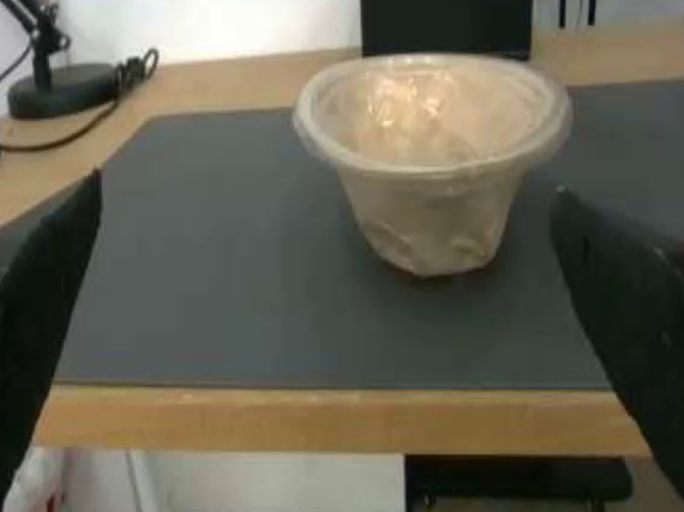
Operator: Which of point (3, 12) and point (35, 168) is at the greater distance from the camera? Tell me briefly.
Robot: Point (3, 12), I'd say.
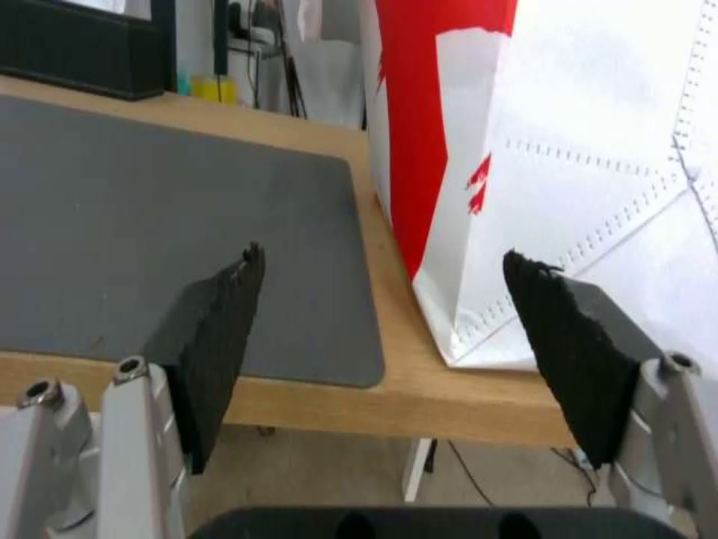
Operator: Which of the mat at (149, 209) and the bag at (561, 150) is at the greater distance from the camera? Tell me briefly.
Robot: The mat, I'd say.
